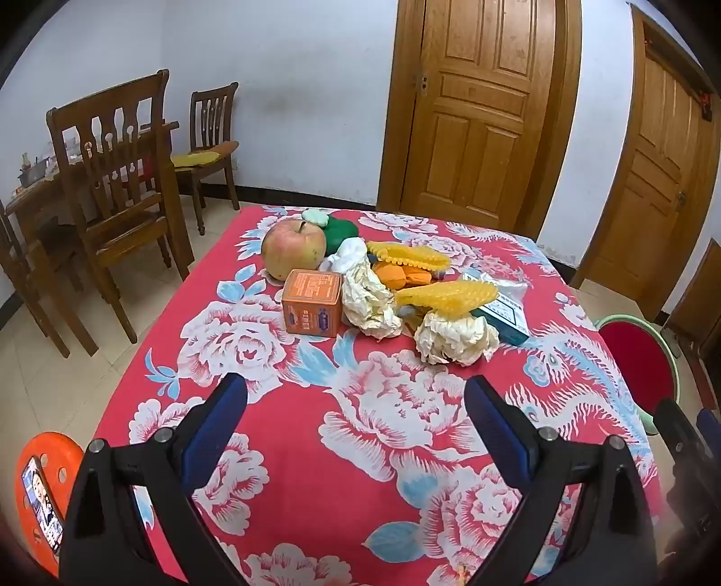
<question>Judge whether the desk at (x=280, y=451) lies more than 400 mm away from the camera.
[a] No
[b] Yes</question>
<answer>[a]</answer>
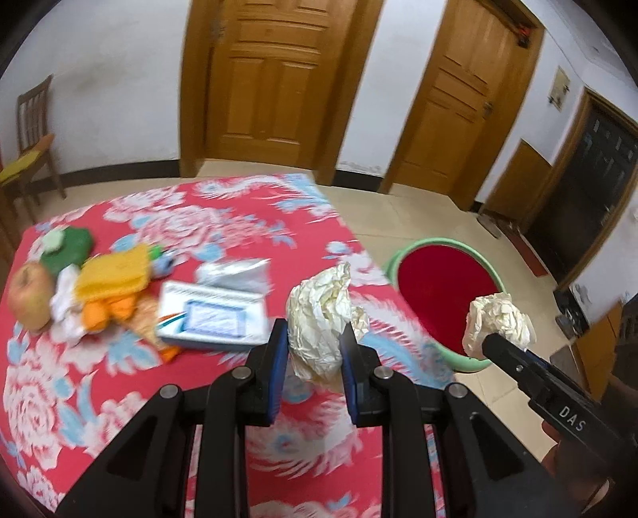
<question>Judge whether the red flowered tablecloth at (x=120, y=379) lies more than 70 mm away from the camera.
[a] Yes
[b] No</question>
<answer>[a]</answer>
